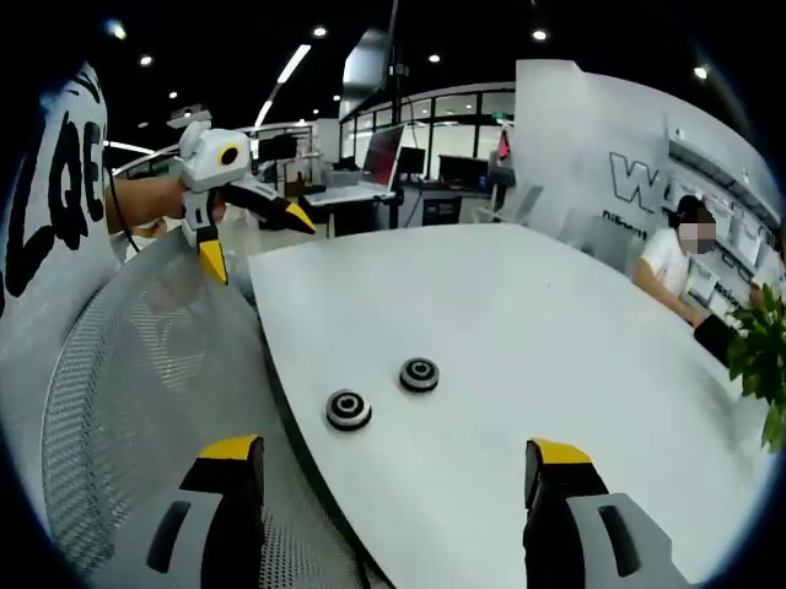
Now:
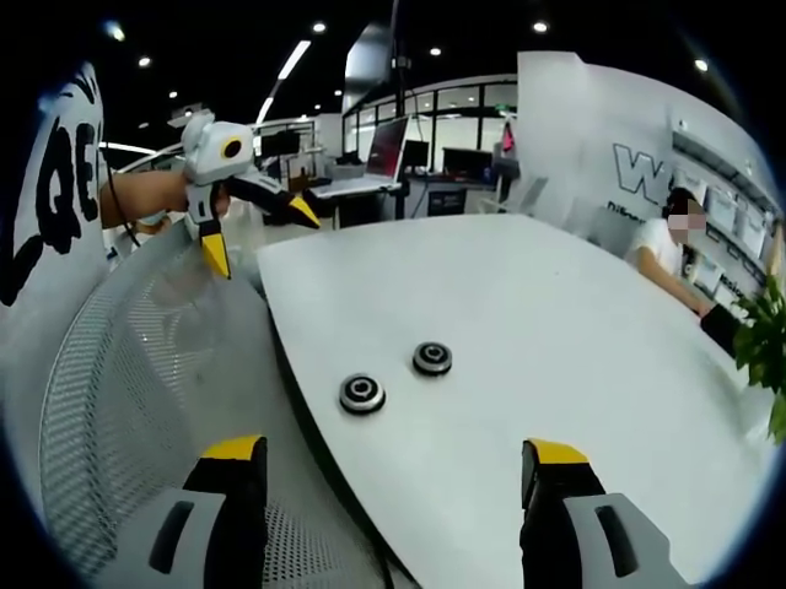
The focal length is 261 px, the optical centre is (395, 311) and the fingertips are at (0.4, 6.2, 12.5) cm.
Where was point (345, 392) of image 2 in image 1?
[332, 407]
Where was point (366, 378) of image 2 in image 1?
[352, 394]
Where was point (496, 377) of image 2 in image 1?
[484, 392]
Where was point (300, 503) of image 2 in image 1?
[288, 511]
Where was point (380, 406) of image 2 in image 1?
[366, 422]
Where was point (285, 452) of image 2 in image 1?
[274, 460]
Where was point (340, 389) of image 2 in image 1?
[327, 404]
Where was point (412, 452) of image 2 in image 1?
[397, 467]
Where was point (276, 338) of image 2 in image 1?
[266, 347]
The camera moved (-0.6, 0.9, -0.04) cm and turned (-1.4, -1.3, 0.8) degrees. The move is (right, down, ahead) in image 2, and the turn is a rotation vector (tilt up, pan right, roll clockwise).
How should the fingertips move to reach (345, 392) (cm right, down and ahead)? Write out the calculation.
Match in image 1: (332, 407)
Lens distortion: small
With the camera's turn undone = (332, 407) rotated by (1.4, 1.3, -0.8) degrees = (340, 400)
Shift in y = 400 - 392 = 8 px, too small to triangulate
Depth by eye: about 23.0 cm
Right of the camera: about -4.6 cm
Down from the camera: about 7.4 cm
Offset = (right, down, depth) - fingertips = (-4.6, 7.4, 23.0) - (0.4, 6.2, 12.5) = (-5.0, 1.2, 10.5) cm
Between the fingers? no
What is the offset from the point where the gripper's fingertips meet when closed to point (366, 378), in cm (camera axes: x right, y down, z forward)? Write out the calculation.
Match in image 1: (352, 394)
Lens distortion: small
With the camera's turn undone = (352, 394) rotated by (1.4, 1.3, -0.8) degrees = (359, 387)
Shift in y = 387 - 378 = 9 px, too small to triangulate
Depth by eye: about 24.1 cm
Right of the camera: about -2.8 cm
Down from the camera: about 6.3 cm
Offset = (right, down, depth) - fingertips = (-2.8, 6.3, 24.1) - (0.4, 6.2, 12.5) = (-3.2, 0.1, 11.6) cm
Between the fingers? no
